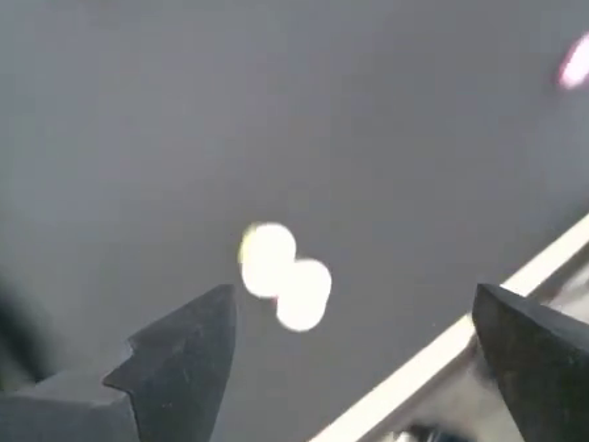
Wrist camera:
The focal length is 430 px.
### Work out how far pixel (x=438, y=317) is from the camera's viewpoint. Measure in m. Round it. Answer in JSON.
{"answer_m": 0.33}

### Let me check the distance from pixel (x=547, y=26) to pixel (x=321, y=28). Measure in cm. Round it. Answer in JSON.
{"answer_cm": 19}

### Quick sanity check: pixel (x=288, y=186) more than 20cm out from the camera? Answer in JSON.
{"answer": true}

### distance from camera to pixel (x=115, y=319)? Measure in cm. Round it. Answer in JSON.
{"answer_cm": 28}

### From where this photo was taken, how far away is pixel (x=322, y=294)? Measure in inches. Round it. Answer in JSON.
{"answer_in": 10}

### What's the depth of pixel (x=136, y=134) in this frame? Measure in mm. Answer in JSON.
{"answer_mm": 275}

